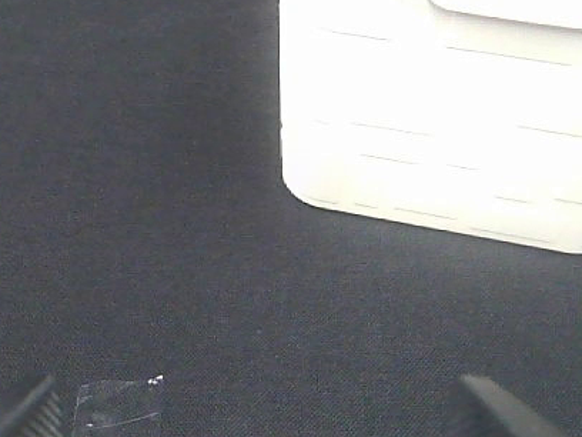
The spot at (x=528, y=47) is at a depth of 0.326 m.
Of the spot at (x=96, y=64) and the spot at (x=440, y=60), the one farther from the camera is the spot at (x=96, y=64).
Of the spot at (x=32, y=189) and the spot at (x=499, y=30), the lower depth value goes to the spot at (x=499, y=30).
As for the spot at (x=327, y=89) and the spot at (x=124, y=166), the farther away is the spot at (x=124, y=166).
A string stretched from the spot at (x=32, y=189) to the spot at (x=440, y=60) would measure 0.265 m.
